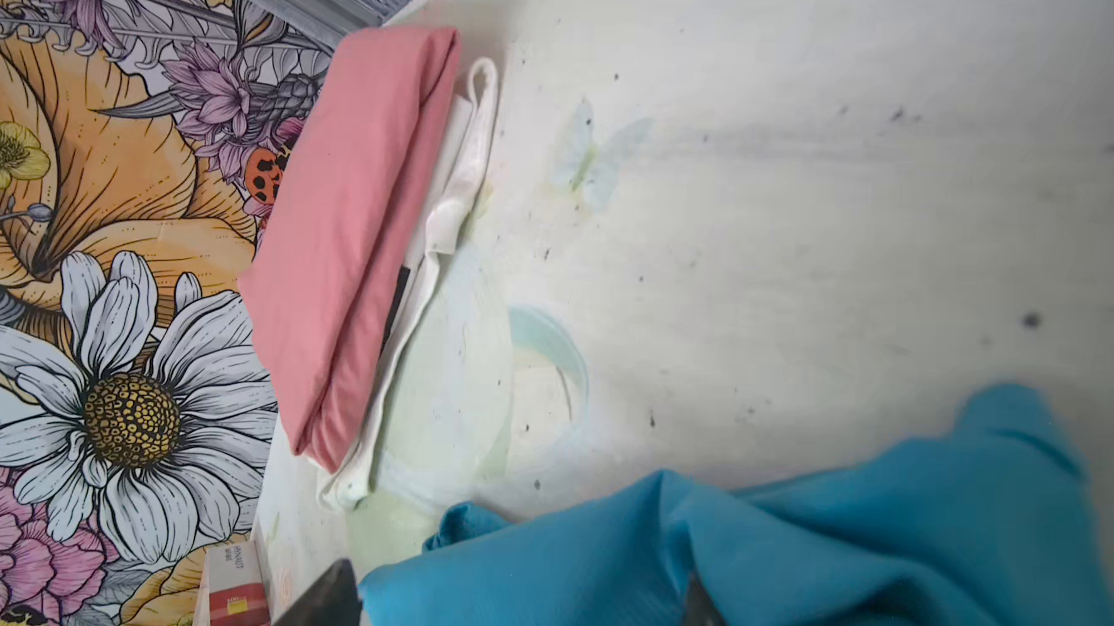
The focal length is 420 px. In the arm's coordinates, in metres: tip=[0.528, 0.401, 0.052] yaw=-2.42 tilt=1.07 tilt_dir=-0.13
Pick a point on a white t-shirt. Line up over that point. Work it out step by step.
White t-shirt: pixel (453, 203)
Spot straight below the gripper: (631, 553)
Offset right in the image: about -0.089 m
Offset up in the image: about 0.140 m
Image right, in the arm's axes = (cos(yaw), sin(yaw)) = (cos(-2.42), sin(-2.42)) = (-0.751, -0.661)
Image up, in the arm's axes = (-sin(yaw), cos(yaw)) = (0.661, -0.751)
Move = offset right * image right + offset up * image up = -0.089 * (-0.751, -0.661) + 0.140 * (0.661, -0.751) = (0.159, -0.046) m
Target = tip + move = (0.528, 0.401) + (0.159, -0.046) = (0.687, 0.355) m
Length of the move = sqrt(0.159^2 + (-0.046)^2) = 0.166 m
Already lined up (within 0.02 m)? 0.166 >= 0.02, so no
